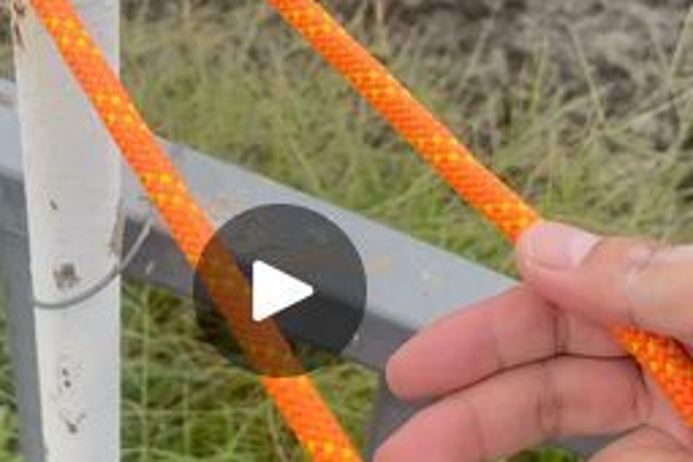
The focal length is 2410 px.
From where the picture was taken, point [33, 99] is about 1.02 meters away.
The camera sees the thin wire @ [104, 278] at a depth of 1.10 meters.
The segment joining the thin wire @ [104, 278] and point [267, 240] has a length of 0.08 meters.
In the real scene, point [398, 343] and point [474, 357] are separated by 0.04 meters, point to point.
